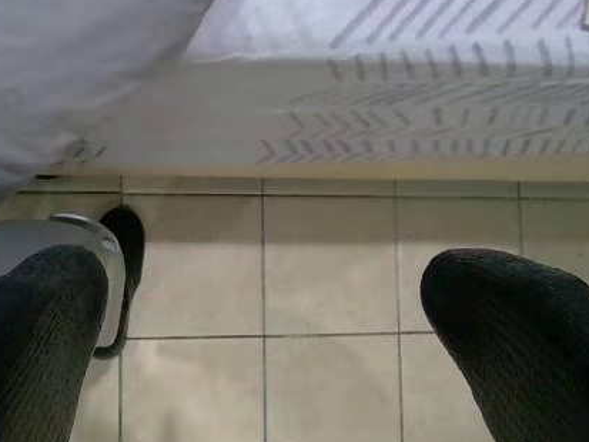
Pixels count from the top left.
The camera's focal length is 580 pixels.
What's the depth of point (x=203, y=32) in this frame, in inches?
12.4
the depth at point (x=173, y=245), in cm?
72.6
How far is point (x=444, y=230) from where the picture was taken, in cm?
82.6
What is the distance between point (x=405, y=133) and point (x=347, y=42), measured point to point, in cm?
14.3
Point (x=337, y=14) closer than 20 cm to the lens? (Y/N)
N
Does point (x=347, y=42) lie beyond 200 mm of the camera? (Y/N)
Y
